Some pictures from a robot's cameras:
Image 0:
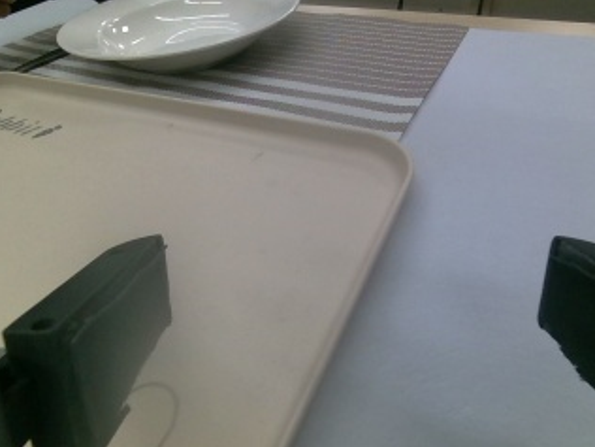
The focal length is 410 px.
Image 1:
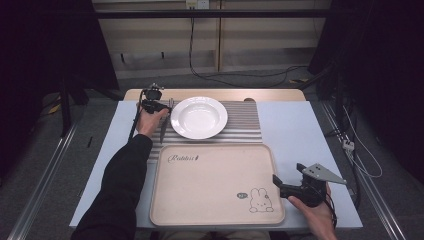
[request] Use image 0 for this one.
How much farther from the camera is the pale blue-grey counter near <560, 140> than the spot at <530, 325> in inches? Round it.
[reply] My estimate is 3 inches.
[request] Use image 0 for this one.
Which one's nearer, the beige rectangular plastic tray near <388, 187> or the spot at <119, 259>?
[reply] Closer: the spot at <119, 259>
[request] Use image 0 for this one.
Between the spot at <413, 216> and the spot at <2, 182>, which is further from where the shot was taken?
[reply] It's the spot at <2, 182>.
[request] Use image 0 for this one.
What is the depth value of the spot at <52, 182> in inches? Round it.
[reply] Roughly 10 inches.
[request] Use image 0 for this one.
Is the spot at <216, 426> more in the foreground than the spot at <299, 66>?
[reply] Yes
